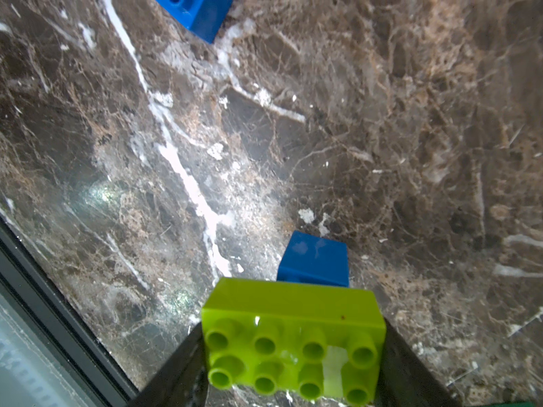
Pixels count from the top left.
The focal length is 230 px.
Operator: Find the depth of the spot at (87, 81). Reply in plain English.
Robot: Along the camera's viewing axis, the spot at (87, 81) is 5.8 inches out.
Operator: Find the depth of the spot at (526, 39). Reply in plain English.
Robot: Along the camera's viewing axis, the spot at (526, 39) is 3.4 inches out.
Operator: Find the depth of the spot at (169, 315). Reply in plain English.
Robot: Along the camera's viewing axis, the spot at (169, 315) is 7.2 inches out.
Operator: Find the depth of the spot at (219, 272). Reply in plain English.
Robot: Along the camera's viewing axis, the spot at (219, 272) is 6.3 inches out.
